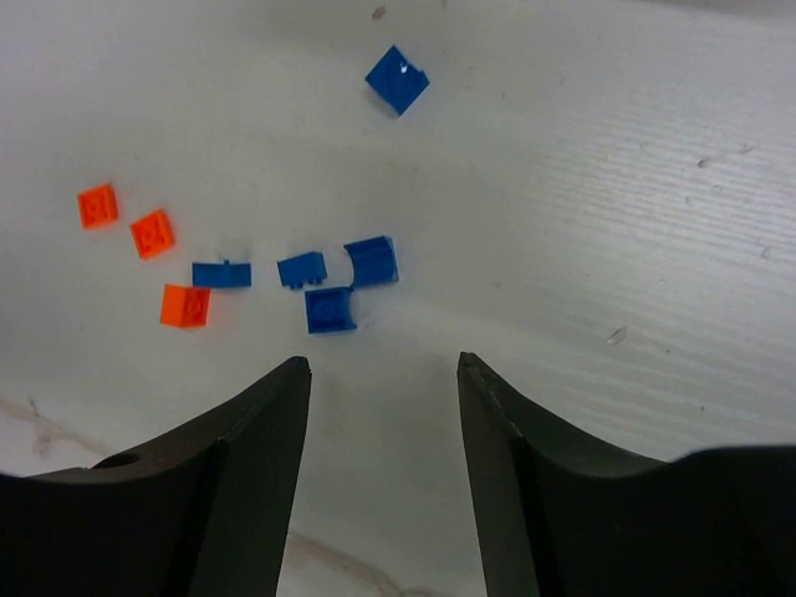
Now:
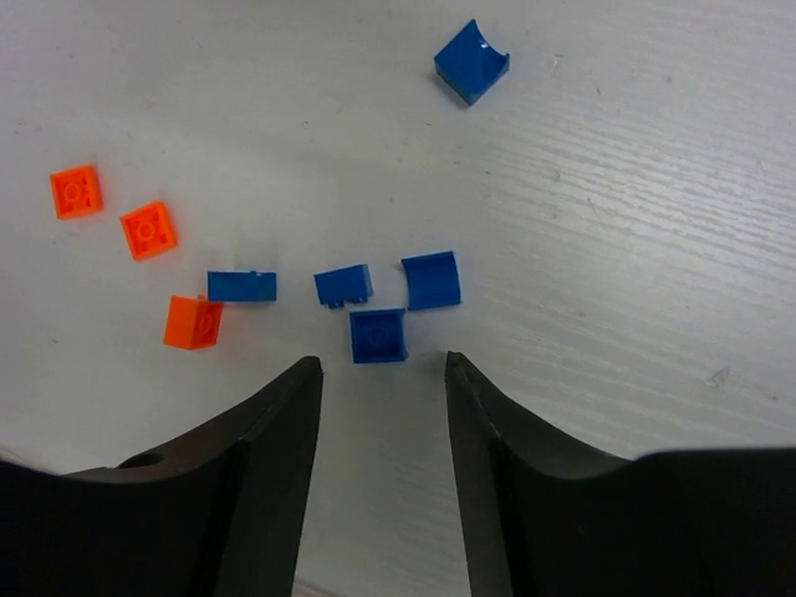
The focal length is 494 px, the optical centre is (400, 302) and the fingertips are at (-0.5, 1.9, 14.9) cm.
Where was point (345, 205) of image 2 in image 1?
[301, 203]
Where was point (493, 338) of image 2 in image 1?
[425, 310]
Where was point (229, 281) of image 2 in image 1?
[210, 271]
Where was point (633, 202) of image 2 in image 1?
[535, 186]
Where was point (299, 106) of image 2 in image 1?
[264, 124]
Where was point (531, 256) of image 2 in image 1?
[456, 238]
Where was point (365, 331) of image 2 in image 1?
[317, 306]
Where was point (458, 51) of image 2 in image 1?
[384, 72]
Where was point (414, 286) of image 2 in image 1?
[357, 268]
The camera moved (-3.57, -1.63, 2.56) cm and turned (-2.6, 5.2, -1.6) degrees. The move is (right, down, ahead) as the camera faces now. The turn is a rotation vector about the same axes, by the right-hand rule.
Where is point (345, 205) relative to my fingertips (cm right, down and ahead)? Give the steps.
Same point in image 1: (301, 203)
Lens distortion: small
With the camera's turn undone = (301, 203) rotated by (2.6, -5.2, 1.6) degrees = (255, 173)
Disparity in x = 255 - 345 = -90 px
Pixels from centre = 255 - 400 = -145 px
Depth = (focal length · move right - pixels from centre · move ahead) / disparity = (494 · (-3.57) - (-145) · 2.56) / (-90) = (-1763.58 - (-371.2)) / (-90) = -1392.38 / (-90) = 15.5 cm
Right of the camera = (x - centre x) · depth / focal length = (345 - 400) · 15.5 / 494 = -1.7 cm
Down from the camera = (y - centre y) · depth / focal length = (205 - 302) · 15.5 / 494 = -3.0 cm
From the fingertips = (right, down, depth) - fingertips = (-1.7, -3.0, 15.5) - (-0.5, 1.9, 14.9) = (-1.2, -4.9, 0.6) cm
Between the fingers? no
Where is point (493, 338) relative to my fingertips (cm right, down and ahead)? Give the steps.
Same point in image 1: (425, 310)
Lens distortion: small
With the camera's turn undone = (425, 310) rotated by (2.6, -5.2, 1.6) degrees = (380, 288)
Disparity in x = 380 - 493 = -113 px
Pixels from centre = 380 - 400 = -20 px
Depth = (focal length · move right - pixels from centre · move ahead) / disparity = (494 · (-3.57) - (-20) · 2.56) / (-113) = (-1763.58 - (-51.2)) / (-113) = -1712.38 / (-113) = 15.2 cm
Right of the camera = (x - centre x) · depth / focal length = (493 - 400) · 15.2 / 494 = 2.9 cm
Down from the camera = (y - centre y) · depth / focal length = (338 - 302) · 15.2 / 494 = 1.1 cm
From the fingertips = (right, down, depth) - fingertips = (2.9, 1.1, 15.2) - (-0.5, 1.9, 14.9) = (3.4, -0.8, 0.3) cm
Between the fingers? maybe
